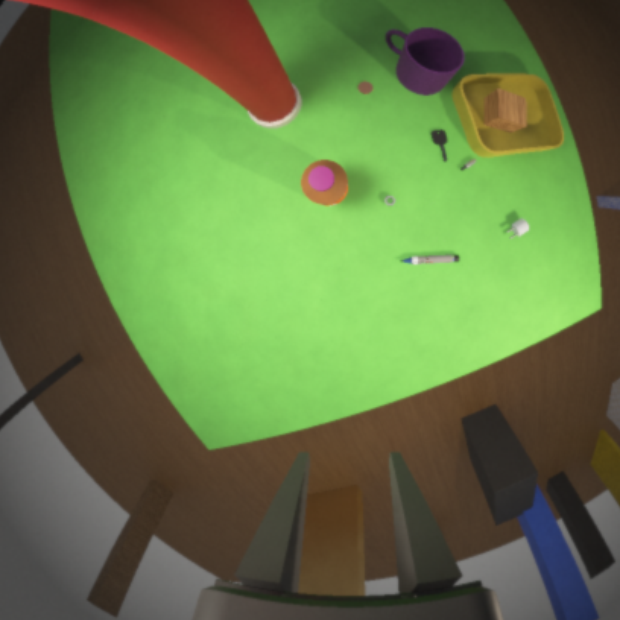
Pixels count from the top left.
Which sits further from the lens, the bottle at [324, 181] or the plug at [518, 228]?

plug

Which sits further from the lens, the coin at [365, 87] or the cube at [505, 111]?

coin

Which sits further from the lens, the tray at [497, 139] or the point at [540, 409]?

point at [540, 409]

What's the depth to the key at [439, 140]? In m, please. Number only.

0.383

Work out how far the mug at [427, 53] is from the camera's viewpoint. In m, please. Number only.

0.322

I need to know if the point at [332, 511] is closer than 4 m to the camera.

Yes

